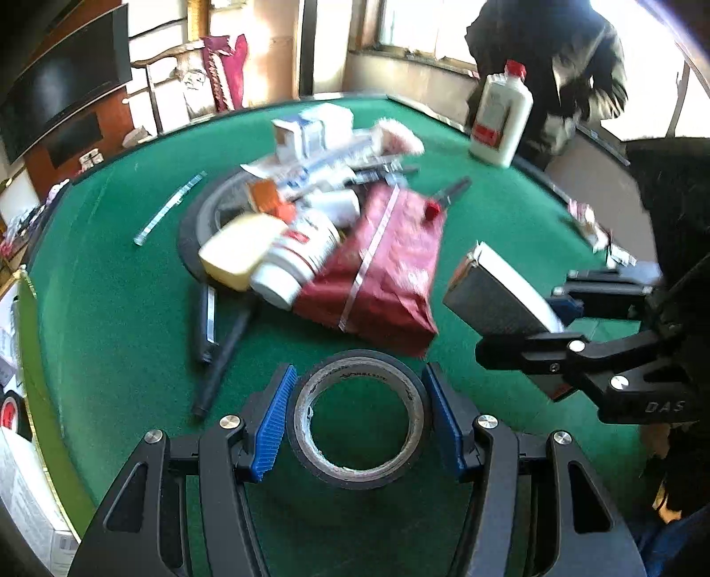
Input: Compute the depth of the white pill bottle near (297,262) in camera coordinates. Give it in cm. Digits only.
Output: 15.7
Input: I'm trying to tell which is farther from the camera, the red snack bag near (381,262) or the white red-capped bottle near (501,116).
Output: white red-capped bottle
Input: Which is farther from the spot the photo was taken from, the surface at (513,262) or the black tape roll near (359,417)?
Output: surface at (513,262)
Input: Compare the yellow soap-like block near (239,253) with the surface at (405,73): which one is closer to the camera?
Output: yellow soap-like block near (239,253)
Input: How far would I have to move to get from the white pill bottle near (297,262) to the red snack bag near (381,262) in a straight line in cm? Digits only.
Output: 5.1
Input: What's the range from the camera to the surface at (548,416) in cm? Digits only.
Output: 14.3
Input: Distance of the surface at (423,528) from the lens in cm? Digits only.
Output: 10.4
